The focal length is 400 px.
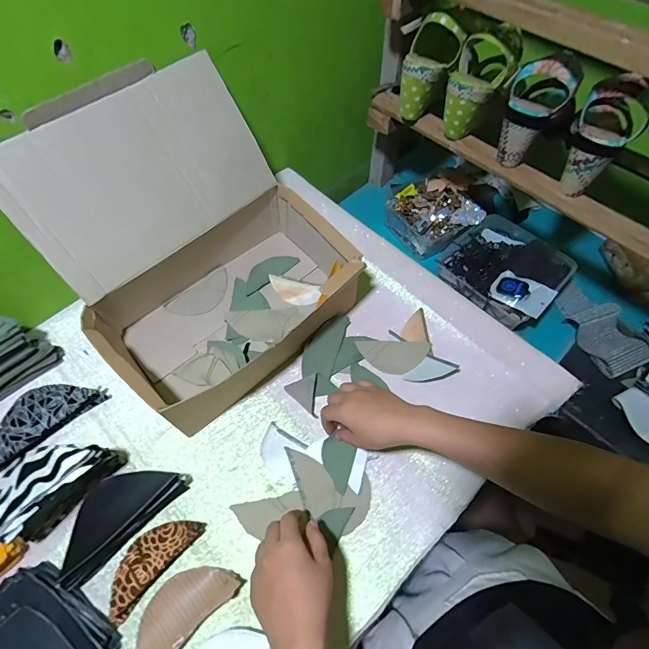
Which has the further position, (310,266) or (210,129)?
(310,266)

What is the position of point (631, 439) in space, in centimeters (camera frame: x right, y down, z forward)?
(48.3, 18.1, 62.3)

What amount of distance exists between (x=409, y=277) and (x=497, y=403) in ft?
0.749

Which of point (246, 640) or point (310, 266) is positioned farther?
point (310, 266)

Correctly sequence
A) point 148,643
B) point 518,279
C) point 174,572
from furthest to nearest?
point 518,279 > point 174,572 > point 148,643

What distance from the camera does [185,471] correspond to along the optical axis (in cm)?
50.7

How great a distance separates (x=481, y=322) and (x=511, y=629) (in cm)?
41.3

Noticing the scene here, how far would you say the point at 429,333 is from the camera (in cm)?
59.4

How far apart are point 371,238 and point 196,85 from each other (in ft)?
1.093

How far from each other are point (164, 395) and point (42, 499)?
17.3cm

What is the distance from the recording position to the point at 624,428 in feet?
2.077

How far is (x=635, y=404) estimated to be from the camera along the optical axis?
64.6 cm

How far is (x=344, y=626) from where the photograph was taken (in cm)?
42.0

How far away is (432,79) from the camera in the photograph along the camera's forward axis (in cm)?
59.9

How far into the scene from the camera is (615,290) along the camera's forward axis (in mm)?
824

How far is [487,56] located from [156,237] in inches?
24.38

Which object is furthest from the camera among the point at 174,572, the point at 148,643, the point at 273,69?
the point at 273,69

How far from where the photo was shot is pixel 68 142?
46.4cm

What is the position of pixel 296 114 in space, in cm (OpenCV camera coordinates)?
(-5.0, -37.4, 70.6)

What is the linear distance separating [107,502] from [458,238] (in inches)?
28.40

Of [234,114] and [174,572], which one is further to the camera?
[234,114]

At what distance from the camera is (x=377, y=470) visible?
1.650 feet

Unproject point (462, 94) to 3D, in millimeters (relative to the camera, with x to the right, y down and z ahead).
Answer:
(200, -333, 573)
